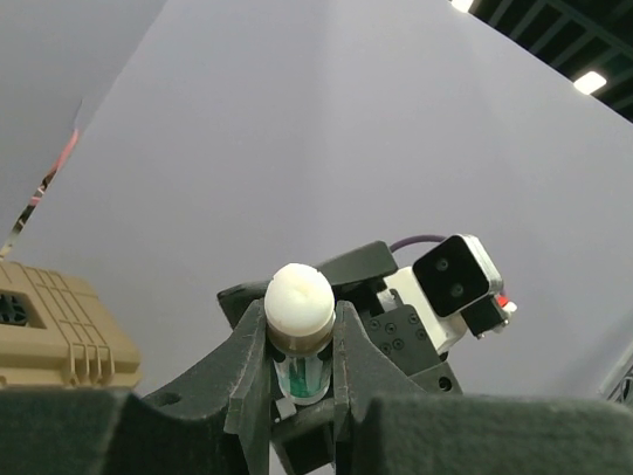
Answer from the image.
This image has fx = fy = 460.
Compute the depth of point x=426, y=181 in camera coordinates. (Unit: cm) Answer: 78.7
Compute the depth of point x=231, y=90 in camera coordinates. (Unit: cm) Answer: 82.8
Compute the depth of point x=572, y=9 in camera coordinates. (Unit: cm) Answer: 228.0
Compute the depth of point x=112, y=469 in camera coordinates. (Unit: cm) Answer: 3.6
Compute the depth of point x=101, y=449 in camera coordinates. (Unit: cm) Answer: 3.4
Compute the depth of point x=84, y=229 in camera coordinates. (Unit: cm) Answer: 87.2
